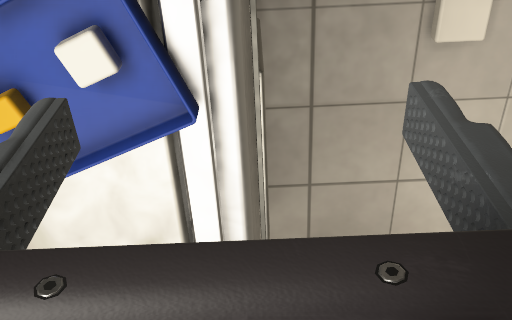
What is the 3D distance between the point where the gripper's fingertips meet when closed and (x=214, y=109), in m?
0.303

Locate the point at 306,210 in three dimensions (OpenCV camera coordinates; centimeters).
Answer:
(17.9, 17.9, 171.6)

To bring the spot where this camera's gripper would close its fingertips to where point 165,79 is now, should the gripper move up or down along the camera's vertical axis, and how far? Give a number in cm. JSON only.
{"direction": "up", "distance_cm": 4.9}

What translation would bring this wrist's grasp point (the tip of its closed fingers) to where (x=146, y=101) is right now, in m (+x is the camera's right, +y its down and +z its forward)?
(-0.083, -0.033, 0.230)

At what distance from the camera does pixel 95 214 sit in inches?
18.36

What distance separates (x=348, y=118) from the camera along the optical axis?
1.516m

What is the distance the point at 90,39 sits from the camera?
0.346 meters

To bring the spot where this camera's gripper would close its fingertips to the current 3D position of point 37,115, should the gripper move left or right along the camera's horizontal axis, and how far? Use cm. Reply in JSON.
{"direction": "left", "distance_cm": 6.0}

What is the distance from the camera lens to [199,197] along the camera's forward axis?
451 millimetres

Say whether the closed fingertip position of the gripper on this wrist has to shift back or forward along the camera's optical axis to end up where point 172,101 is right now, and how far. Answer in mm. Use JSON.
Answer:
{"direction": "forward", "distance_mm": 230}

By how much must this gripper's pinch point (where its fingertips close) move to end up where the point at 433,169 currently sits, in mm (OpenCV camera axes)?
(56, 18, -25)

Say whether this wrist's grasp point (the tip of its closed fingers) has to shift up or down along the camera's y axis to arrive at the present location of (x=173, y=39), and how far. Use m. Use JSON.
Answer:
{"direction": "up", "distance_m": 0.077}

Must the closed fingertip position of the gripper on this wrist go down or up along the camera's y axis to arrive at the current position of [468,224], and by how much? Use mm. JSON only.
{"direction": "down", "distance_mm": 30}

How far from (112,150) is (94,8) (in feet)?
0.378

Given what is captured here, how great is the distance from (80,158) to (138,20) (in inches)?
5.75

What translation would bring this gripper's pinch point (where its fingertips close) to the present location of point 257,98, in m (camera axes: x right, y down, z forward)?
(0.009, -0.106, 0.788)

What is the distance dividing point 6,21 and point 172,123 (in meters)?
0.142

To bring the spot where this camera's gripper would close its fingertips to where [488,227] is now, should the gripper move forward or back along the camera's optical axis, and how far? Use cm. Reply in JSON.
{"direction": "back", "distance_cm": 5.7}

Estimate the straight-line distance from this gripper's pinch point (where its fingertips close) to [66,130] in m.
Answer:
0.056

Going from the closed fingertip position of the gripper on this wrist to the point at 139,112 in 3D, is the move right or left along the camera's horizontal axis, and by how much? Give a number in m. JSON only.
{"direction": "left", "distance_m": 0.090}
